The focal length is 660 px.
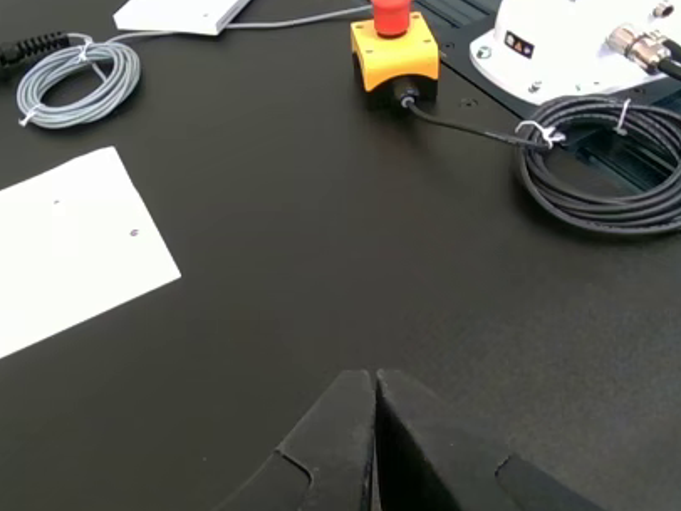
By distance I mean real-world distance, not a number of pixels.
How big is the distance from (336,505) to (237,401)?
407mm

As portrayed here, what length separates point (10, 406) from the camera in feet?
1.52

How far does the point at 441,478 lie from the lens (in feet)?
0.22

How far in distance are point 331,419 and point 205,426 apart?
38.4cm

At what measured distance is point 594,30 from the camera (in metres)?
0.62

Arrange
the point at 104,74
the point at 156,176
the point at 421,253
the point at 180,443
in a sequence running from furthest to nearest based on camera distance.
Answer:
the point at 104,74 → the point at 156,176 → the point at 421,253 → the point at 180,443

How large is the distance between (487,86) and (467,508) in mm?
656

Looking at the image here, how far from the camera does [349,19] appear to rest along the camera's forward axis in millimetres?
795

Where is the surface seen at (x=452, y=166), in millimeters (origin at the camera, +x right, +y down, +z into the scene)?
(100, -79, 600)

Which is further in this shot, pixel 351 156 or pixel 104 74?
pixel 104 74

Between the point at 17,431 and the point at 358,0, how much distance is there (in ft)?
2.08

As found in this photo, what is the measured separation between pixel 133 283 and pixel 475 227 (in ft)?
0.94

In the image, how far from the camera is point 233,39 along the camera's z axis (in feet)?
2.59

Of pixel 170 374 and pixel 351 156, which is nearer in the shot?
pixel 170 374

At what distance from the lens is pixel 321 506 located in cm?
6.0

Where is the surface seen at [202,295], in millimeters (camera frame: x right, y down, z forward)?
(-111, 33, 521)

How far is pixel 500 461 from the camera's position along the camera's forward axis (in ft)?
0.23

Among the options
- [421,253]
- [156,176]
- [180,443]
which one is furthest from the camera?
[156,176]

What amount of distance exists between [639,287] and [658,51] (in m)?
0.23

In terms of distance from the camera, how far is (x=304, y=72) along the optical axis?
2.378 feet

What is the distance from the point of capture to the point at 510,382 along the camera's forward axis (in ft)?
1.46

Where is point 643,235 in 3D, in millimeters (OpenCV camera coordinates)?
(231, -15, 511)

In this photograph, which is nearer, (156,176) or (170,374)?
(170,374)
